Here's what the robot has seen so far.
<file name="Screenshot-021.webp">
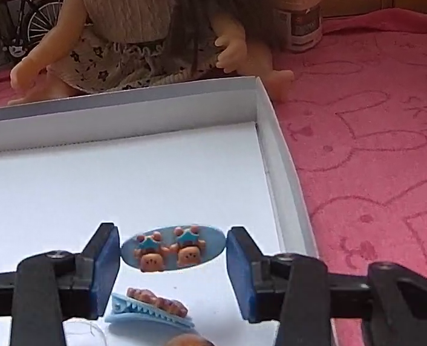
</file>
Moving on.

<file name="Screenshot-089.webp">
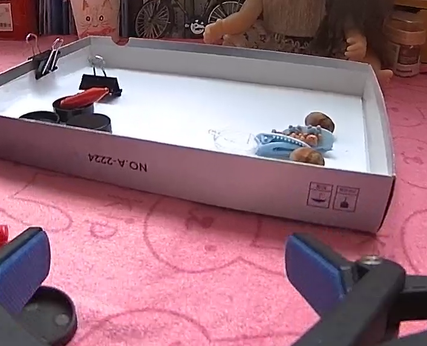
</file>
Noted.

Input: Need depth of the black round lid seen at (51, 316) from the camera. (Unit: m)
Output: 0.171 meters
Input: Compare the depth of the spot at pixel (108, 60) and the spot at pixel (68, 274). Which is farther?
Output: the spot at pixel (108, 60)
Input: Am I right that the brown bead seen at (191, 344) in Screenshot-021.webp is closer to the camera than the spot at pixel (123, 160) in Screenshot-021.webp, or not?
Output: yes
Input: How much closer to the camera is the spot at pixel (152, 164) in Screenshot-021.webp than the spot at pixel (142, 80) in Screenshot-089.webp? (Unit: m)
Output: 0.166 meters
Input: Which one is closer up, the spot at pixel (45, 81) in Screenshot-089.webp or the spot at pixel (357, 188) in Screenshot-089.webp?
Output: the spot at pixel (357, 188) in Screenshot-089.webp
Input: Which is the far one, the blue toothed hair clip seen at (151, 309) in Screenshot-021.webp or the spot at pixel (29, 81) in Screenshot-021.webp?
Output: the spot at pixel (29, 81) in Screenshot-021.webp
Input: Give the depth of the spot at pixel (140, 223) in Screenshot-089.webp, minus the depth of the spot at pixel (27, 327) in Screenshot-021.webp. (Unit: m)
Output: 0.167 meters
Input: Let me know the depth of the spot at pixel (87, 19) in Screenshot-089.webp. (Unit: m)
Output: 0.542 meters
